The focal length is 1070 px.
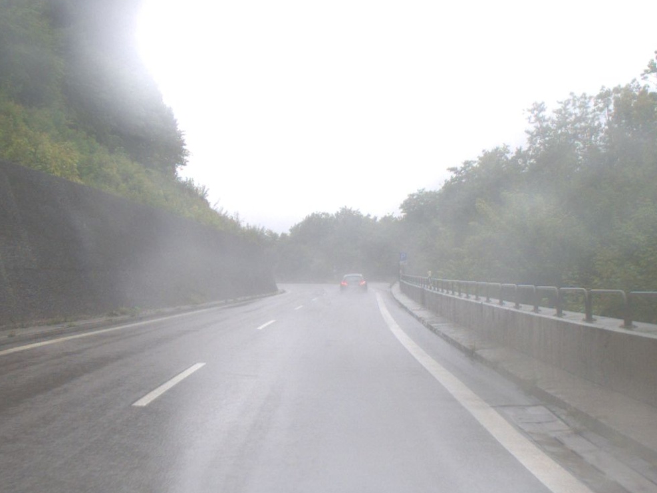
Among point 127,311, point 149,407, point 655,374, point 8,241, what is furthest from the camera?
point 127,311

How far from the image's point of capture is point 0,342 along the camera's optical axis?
74.4 ft

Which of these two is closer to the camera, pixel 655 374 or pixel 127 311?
pixel 655 374

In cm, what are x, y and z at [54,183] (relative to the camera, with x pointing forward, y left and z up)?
(3490, 891, 195)

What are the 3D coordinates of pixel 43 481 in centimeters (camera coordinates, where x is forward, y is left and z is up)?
(814, 217, -170)

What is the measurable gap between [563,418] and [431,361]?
7699 mm

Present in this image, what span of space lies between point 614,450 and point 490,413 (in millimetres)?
2384

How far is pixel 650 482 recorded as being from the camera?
8018 mm

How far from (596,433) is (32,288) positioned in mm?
21290

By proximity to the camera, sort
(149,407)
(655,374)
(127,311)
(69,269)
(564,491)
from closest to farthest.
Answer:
(564,491)
(655,374)
(149,407)
(69,269)
(127,311)

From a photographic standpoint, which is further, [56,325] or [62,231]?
[62,231]

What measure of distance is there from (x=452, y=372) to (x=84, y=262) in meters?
20.7

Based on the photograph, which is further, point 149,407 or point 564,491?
point 149,407

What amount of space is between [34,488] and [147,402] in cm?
501

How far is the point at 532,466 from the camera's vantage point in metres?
8.82

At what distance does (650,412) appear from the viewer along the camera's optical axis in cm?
1081

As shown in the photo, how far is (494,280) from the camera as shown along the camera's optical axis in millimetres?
49666

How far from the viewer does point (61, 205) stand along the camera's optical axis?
34.6 m

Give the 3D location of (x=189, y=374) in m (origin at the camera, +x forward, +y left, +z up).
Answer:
(16.70, 2.16, -1.89)

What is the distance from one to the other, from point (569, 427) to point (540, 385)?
3.01 m

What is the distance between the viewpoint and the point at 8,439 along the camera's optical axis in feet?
31.9

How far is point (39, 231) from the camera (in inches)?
1227

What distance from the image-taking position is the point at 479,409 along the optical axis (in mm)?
12228
